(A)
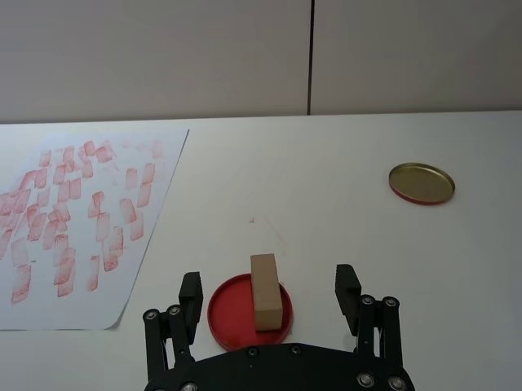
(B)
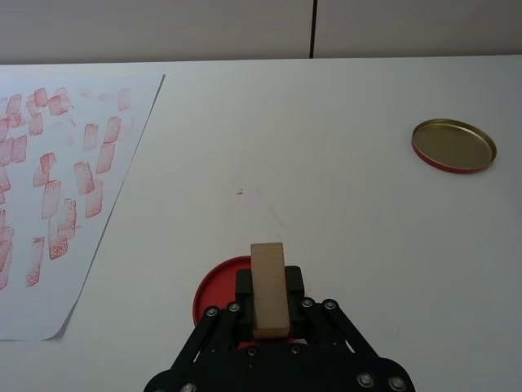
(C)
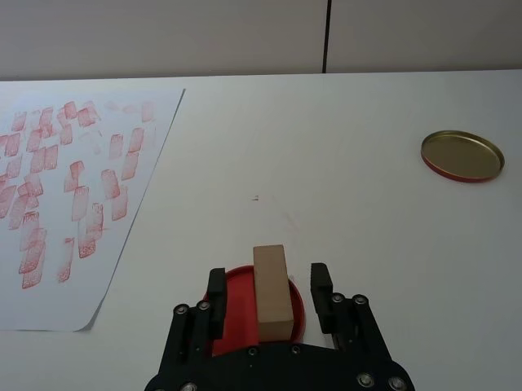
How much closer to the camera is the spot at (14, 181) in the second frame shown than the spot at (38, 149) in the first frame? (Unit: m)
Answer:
0.168 m
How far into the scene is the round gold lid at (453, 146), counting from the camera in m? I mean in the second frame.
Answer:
0.282 m
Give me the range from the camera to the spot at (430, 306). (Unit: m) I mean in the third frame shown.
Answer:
0.202 m
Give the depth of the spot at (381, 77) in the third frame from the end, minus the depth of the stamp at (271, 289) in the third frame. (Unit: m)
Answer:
0.281 m
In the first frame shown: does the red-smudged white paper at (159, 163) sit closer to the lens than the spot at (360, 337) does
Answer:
no
